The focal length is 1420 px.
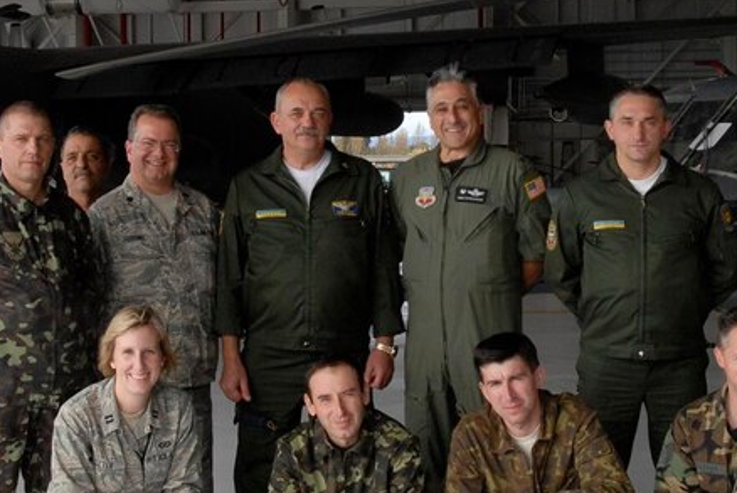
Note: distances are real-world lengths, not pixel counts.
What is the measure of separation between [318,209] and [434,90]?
1.78 feet

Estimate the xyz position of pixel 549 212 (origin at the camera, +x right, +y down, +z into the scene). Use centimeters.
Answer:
(58, -11, 455)

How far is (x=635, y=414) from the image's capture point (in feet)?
14.6

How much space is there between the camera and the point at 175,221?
4.63 meters

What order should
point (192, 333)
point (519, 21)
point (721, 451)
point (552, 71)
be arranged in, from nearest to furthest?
point (721, 451) < point (192, 333) < point (552, 71) < point (519, 21)

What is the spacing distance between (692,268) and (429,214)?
0.85m

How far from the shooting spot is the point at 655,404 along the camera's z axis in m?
4.44

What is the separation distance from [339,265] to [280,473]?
78 cm

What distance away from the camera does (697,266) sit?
4.45 m

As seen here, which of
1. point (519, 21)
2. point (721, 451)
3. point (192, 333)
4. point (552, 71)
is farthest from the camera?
point (519, 21)

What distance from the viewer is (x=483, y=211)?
4.52 metres

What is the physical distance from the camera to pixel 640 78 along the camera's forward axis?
29.7 meters

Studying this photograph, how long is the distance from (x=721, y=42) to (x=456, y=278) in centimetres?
2441

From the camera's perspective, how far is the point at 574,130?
29.7 m

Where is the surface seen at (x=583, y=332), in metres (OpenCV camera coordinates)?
(0.69, 0.27, 4.53)

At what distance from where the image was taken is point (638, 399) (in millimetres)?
4435

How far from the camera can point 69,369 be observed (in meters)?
4.22

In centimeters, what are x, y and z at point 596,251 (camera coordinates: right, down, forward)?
(72, 2, 448)

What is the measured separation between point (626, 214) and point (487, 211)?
1.45 feet

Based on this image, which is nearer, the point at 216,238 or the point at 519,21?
the point at 216,238

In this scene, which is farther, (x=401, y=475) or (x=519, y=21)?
(x=519, y=21)

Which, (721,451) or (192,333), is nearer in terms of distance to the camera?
(721,451)

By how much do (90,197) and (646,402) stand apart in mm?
2138
